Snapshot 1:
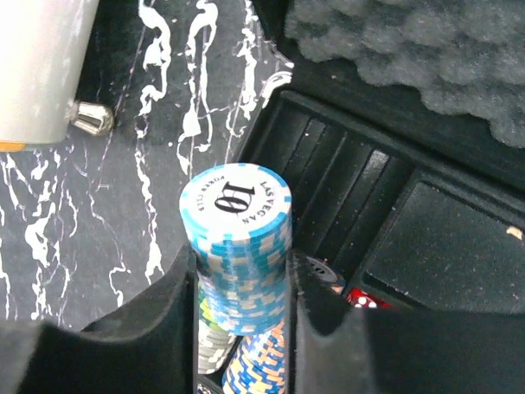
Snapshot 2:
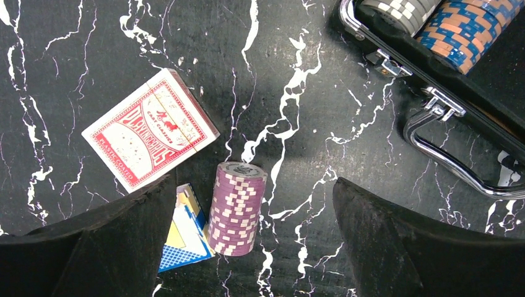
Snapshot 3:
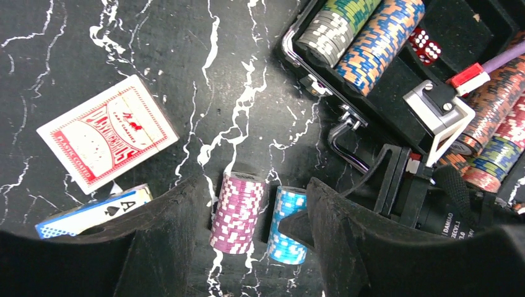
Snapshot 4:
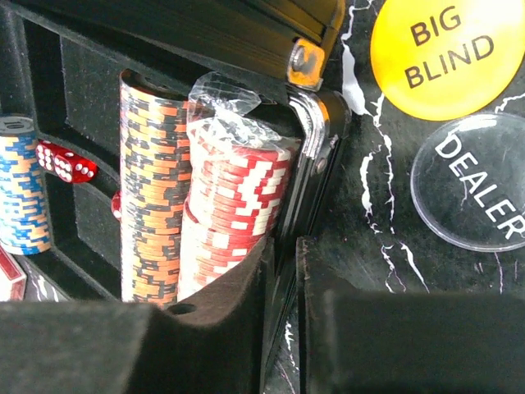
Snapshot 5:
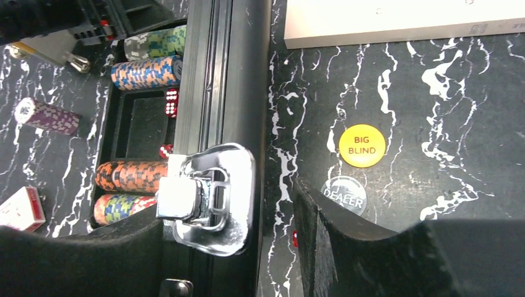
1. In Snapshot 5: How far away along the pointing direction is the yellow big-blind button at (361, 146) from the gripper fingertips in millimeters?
~110 mm.
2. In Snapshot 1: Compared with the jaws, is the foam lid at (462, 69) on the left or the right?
Right.
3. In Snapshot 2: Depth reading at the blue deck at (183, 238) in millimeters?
~227 mm.
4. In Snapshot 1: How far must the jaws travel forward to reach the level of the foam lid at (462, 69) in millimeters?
~57 mm.
